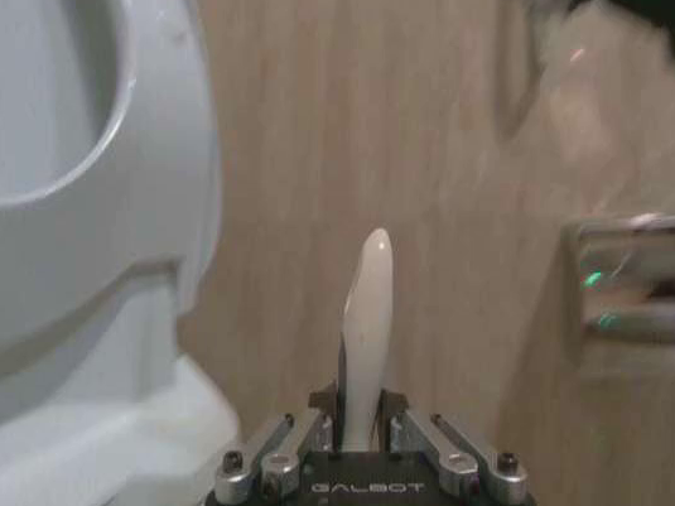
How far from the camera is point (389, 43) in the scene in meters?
0.607

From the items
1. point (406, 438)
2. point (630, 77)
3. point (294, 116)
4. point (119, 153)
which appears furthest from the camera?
point (294, 116)

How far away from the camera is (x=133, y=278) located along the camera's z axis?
321mm

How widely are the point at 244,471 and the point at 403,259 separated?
49.8cm

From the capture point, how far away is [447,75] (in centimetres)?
58.1

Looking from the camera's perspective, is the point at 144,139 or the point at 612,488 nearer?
the point at 144,139

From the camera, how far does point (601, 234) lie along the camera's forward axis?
49.0 cm

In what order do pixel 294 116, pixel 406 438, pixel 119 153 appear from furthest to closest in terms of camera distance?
pixel 294 116 > pixel 119 153 > pixel 406 438

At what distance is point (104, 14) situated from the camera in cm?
30.4

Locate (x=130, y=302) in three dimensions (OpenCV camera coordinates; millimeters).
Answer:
(-164, 29, 319)

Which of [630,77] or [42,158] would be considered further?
[630,77]

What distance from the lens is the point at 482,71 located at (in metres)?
0.567

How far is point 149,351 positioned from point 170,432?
0.180 ft

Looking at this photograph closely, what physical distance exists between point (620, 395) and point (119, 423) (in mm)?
574

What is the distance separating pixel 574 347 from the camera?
53.1cm

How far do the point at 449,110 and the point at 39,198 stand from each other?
0.494 meters

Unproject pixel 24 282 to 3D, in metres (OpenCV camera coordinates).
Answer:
(-0.181, 0.013, 0.234)

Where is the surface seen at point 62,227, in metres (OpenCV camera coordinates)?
(-0.167, -0.011, 0.247)

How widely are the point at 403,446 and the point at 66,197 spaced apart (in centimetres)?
22.3

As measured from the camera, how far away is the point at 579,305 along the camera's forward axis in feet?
1.670

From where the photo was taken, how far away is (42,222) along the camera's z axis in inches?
9.27

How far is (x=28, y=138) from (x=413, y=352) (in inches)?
19.02

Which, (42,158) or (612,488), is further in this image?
(612,488)
